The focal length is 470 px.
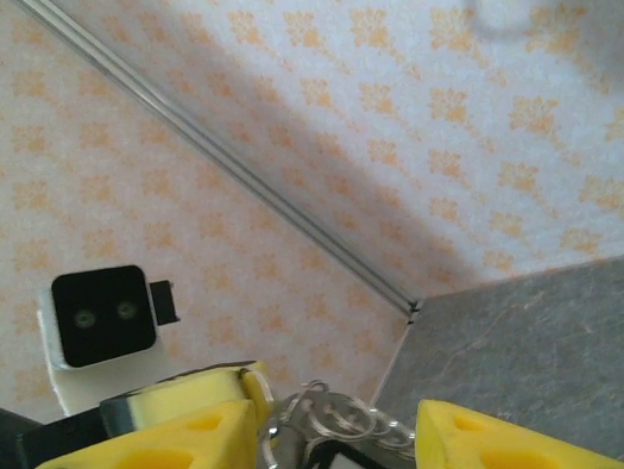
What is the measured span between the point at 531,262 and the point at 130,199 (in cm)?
65.4

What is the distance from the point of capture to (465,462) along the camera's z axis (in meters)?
0.065

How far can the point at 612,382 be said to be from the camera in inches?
17.78

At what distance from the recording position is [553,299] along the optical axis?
601 mm

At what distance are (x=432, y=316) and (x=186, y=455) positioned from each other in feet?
2.649

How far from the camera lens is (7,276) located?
70.9cm

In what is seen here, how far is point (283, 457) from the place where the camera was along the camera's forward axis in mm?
170

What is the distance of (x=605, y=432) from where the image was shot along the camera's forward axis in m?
0.424

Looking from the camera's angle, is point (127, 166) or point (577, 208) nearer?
point (577, 208)

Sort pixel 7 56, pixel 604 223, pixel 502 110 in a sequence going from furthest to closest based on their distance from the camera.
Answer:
1. pixel 7 56
2. pixel 604 223
3. pixel 502 110

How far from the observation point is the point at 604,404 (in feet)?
1.458

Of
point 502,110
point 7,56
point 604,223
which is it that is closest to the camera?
point 502,110

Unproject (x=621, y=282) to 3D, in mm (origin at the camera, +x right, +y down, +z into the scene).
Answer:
(366, 57, 527)

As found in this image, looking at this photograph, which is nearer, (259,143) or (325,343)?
(259,143)

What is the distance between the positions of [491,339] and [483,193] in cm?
21.2

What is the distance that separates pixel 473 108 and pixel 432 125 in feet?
0.212

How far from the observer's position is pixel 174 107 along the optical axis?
2.783ft

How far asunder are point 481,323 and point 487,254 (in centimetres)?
10.6

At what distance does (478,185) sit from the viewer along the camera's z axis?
1.988 feet

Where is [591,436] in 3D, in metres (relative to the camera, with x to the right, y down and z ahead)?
(0.273, 0.197, 0.433)

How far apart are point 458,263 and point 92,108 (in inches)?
26.58

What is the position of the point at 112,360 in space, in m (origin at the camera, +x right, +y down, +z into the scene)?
(-0.088, 0.056, 0.208)
